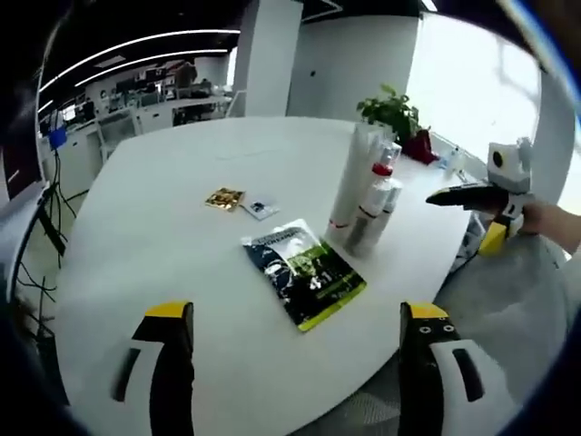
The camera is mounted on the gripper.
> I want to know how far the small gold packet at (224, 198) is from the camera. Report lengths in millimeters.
It's 363 mm away.
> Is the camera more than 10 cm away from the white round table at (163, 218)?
Yes
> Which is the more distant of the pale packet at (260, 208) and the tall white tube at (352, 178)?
The pale packet is the farther one.
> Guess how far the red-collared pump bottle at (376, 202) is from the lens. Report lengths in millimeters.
I'd say 234 mm.
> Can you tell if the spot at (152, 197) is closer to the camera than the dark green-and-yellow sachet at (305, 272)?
No
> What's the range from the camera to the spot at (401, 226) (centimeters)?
It's 37.5 cm away.
